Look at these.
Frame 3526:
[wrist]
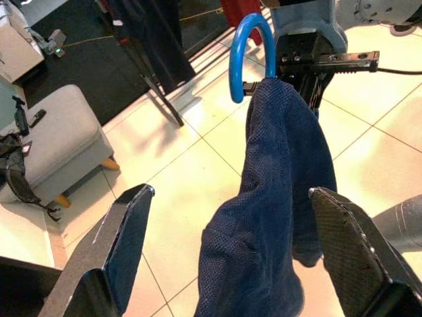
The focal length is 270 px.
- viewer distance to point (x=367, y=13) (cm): 26
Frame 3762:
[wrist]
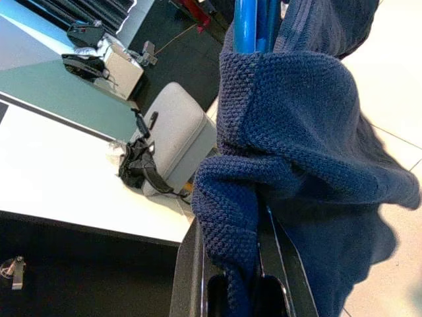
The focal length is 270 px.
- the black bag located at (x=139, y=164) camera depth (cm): 134
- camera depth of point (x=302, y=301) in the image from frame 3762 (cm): 6
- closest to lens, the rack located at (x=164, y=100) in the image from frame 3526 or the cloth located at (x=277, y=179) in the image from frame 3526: cloth
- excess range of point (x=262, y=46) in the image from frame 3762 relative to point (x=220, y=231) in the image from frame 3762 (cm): 2
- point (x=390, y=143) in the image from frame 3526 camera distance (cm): 107
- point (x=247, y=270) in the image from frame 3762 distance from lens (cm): 7
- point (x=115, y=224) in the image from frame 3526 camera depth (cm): 8
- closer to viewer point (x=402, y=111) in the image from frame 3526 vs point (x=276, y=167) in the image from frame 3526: point (x=276, y=167) in the image from frame 3526
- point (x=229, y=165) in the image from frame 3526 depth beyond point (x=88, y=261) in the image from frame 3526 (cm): 120
